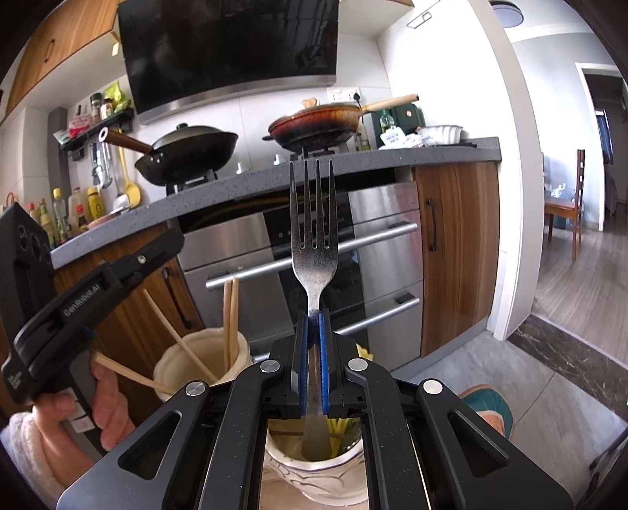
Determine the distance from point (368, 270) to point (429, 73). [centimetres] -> 95 centimetres
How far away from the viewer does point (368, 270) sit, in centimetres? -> 59 centimetres
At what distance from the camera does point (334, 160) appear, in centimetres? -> 47 centimetres
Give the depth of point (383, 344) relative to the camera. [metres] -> 0.69 metres
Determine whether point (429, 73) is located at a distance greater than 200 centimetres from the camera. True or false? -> false
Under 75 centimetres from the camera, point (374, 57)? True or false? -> false
